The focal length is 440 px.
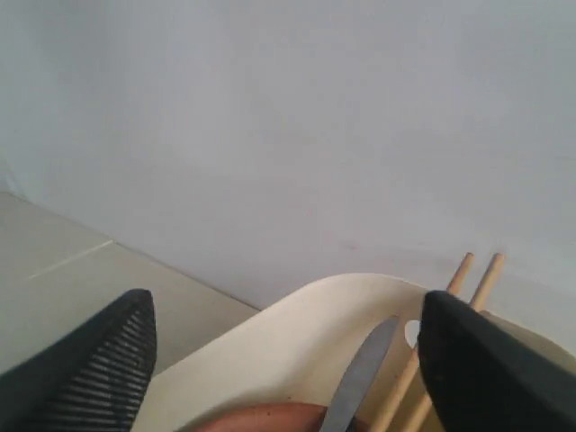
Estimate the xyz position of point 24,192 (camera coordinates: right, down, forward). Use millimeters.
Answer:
(-592, -15, 1014)

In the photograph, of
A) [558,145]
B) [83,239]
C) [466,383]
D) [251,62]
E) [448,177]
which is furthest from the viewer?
[83,239]

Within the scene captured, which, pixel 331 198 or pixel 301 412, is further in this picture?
pixel 331 198

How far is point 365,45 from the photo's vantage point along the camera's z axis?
28.3 centimetres

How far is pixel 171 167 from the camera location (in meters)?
0.539

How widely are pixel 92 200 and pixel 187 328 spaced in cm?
35.7

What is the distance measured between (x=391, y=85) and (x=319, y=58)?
0.194 ft

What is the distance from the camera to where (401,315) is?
29.5 centimetres

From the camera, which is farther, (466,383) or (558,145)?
(558,145)

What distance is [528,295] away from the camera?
0.939ft

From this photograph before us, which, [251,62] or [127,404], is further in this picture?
[251,62]

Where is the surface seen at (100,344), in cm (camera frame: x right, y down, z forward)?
(-3.6, 2.8, 8.6)

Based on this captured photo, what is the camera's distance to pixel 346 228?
376 mm

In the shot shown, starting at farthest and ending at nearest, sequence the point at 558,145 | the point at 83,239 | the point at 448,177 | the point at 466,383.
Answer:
the point at 83,239 > the point at 448,177 > the point at 558,145 > the point at 466,383

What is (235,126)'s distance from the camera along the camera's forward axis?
0.422 m

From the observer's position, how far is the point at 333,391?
318 mm

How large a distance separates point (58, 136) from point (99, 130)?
0.164 metres

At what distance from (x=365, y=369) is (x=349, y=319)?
55mm

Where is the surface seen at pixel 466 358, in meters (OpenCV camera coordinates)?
(0.035, 0.031, 0.087)

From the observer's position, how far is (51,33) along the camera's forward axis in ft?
1.977

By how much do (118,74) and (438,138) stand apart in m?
0.402

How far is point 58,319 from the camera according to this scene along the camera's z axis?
22.97 inches

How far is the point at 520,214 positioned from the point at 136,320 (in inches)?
9.51
